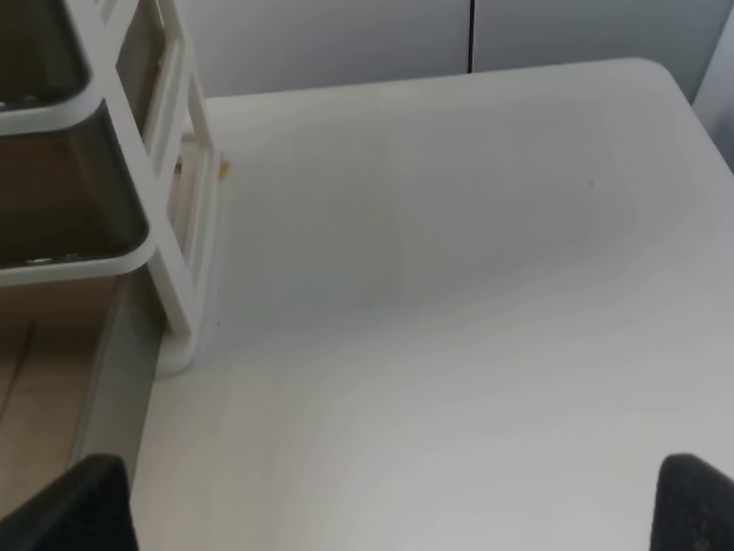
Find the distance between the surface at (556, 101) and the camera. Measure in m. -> 0.612
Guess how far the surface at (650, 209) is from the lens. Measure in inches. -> 20.8
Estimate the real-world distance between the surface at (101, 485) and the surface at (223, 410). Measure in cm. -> 33.4
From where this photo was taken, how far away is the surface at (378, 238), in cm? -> 52.0
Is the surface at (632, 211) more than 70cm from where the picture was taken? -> no
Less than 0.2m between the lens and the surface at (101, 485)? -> yes
